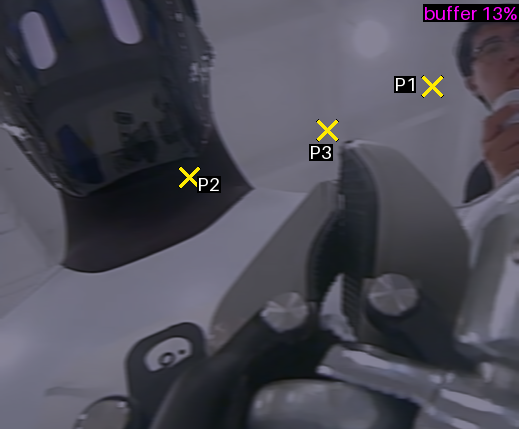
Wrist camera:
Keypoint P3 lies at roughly 4.06m from the camera.
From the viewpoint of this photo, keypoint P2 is 0.34m away.
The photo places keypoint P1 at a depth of 3.85m.
